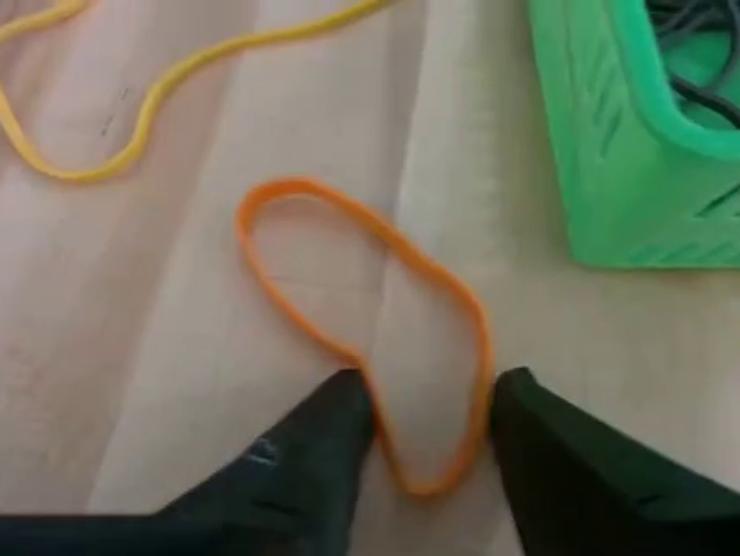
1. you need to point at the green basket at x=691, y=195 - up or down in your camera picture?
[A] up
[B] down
[A]
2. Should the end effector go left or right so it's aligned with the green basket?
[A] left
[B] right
[B]
